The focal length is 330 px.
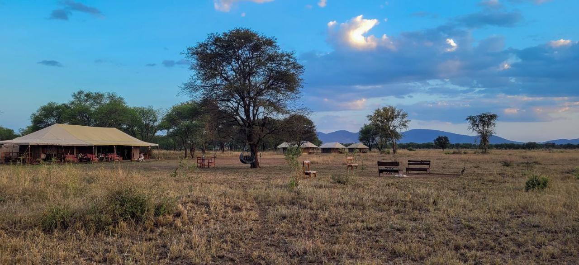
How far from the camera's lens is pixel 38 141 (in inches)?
1202

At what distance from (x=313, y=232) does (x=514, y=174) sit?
15.4 meters

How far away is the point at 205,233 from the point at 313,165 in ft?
73.4

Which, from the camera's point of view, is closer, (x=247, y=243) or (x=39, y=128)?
(x=247, y=243)

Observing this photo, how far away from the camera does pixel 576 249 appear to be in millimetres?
5180

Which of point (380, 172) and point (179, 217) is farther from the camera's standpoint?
point (380, 172)

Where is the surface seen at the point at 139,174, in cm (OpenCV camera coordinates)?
(-568, 158, 1259)

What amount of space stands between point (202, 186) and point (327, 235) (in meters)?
6.11

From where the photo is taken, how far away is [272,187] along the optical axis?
11.3 metres

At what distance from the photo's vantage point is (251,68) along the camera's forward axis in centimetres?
2506

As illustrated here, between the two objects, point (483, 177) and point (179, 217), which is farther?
point (483, 177)

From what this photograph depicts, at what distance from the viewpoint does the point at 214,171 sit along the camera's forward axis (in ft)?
73.1

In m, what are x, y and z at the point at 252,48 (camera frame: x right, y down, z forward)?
(-2.77, -6.27, 24.72)

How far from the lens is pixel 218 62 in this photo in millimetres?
25031

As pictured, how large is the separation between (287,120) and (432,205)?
1746cm

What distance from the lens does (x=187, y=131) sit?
50656 mm

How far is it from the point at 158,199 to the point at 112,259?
234cm

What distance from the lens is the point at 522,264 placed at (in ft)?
15.1

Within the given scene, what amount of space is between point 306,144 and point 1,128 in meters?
66.0

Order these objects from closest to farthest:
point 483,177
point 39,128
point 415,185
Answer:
point 415,185, point 483,177, point 39,128

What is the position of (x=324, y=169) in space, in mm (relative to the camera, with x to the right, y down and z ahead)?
(2335, 2518, 22438)

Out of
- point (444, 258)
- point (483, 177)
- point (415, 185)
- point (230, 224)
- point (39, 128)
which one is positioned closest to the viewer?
point (444, 258)

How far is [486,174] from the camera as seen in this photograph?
17.2 meters
